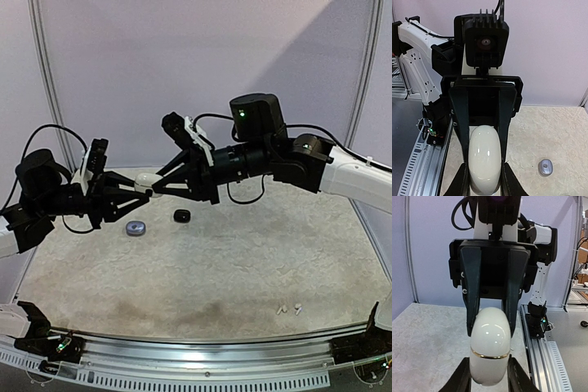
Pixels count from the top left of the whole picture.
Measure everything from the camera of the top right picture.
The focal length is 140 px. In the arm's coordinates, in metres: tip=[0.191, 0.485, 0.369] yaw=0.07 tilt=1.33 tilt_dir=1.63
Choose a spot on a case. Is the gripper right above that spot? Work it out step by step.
Case: pixel (485, 161)
Spot straight below the gripper: (484, 169)
Offset right in the picture ≈ 0.000 m
Offset up in the picture ≈ -0.002 m
Picture right, in the arm's axes = (cos(yaw), sin(yaw)) = (cos(0.07), sin(0.07)) = (0.998, 0.070)
Picture up, in the arm's axes = (-sin(yaw), cos(yaw)) = (-0.070, 0.998)
Move = offset right × picture right + offset up × picture up = 0.000 × (0.998, 0.070) + (-0.002) × (-0.070, 0.998) = (0.000, -0.002) m
Target = tip + move = (0.191, 0.485) + (0.000, -0.002) = (0.191, 0.483) m
Length of the move = √(0.000² + (-0.002)²) = 0.002 m
Lined up (within 0.02 m)? 0.002 < 0.02, so yes
